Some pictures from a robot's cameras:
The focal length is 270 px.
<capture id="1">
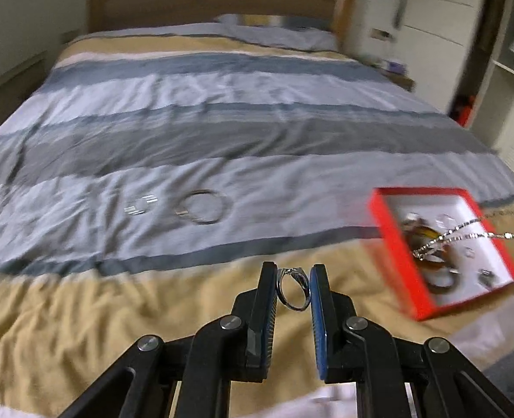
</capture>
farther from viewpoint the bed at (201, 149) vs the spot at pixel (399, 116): The spot at pixel (399, 116).
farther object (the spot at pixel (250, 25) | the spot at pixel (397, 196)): The spot at pixel (250, 25).
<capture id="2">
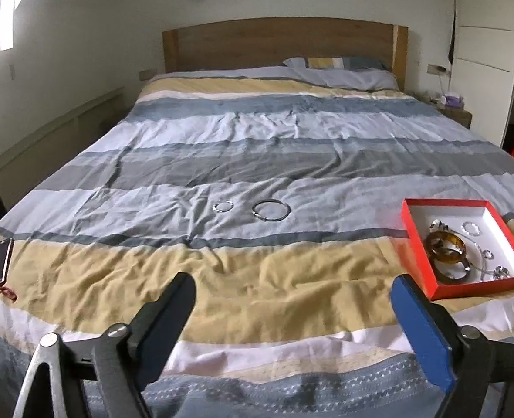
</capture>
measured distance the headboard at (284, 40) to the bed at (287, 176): 60.1 inches.
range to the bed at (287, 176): 23.6 inches.
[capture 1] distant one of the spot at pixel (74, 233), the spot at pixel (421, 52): The spot at pixel (421, 52).
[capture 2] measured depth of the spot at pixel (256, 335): 11.2 inches.
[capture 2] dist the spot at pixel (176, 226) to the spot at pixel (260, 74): 53.7 inches.
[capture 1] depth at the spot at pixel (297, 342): 9.1 inches.
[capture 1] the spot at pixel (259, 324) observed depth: 3.2 inches.
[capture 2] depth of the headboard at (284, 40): 64.4 inches.
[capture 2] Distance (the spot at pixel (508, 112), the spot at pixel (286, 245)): 70.1 inches.
